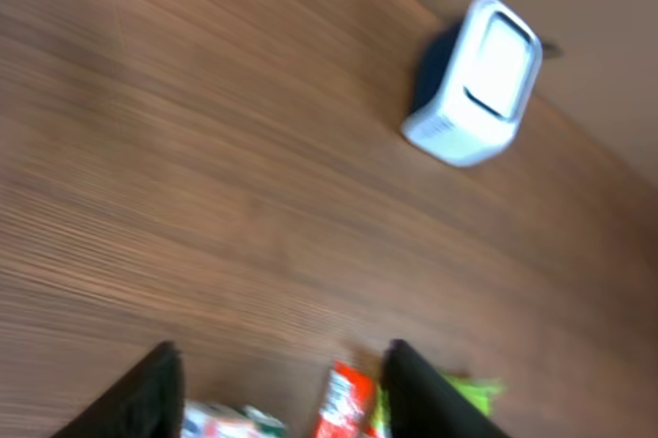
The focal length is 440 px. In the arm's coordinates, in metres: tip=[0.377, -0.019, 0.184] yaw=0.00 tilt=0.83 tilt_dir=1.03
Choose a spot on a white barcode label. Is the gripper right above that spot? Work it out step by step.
White barcode label: at (336, 406)
Spot straight below the gripper: (118, 329)
Gap right in the image ≈ 0.160 m
Gap up in the image ≈ -0.056 m
Image right, in the arm's axes = (cos(yaw), sin(yaw)) = (cos(0.00), sin(0.00)) = (1.000, 0.000)
Image up, in the arm's axes = (-sin(yaw), cos(yaw)) = (0.000, 1.000)
Move = gap right × image right + gap up × image up = 0.160 × (1.000, 0.000) + (-0.056) × (0.000, 1.000) = (0.160, -0.056) m
Target = tip + move = (0.377, -0.019) + (0.160, -0.056) = (0.537, -0.075) m
Distance to move = √(0.160² + (-0.056)²) = 0.170 m
Lined up (within 0.02 m)? 0.170 ≥ 0.02, so no
